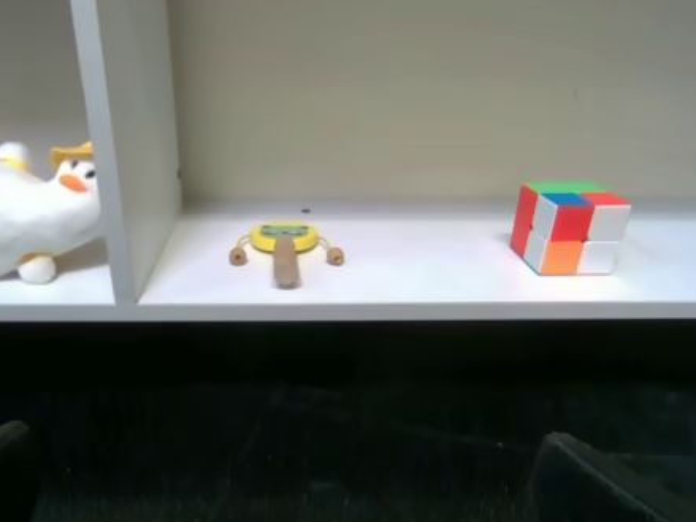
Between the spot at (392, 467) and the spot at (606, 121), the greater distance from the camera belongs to the spot at (606, 121).
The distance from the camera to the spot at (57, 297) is 0.304 metres.
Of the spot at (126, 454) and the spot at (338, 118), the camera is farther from the spot at (338, 118).
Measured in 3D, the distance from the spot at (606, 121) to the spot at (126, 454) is 0.485 metres.
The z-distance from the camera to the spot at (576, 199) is 0.364 metres.
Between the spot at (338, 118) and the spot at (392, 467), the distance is 0.291 metres.
